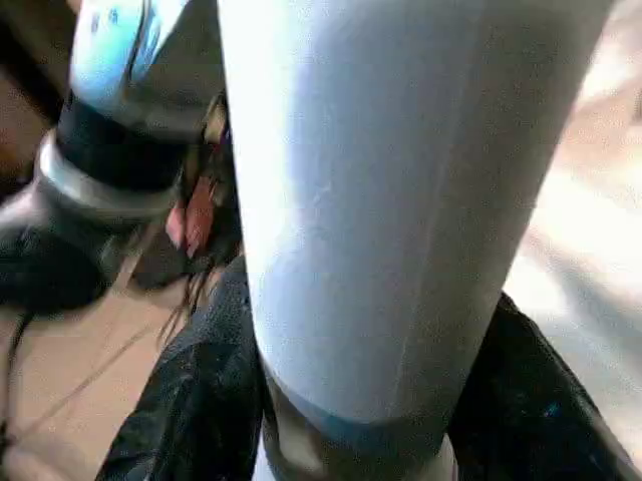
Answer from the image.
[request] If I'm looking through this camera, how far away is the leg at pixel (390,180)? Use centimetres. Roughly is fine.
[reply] 4 centimetres
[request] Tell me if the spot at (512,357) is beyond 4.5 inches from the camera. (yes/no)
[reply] No
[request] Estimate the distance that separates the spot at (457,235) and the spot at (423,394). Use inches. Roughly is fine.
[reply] 1 inch
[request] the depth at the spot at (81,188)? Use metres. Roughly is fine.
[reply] 0.20 metres
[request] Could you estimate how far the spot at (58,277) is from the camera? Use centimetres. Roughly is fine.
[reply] 22 centimetres
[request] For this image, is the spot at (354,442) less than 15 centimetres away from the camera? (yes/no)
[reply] Yes
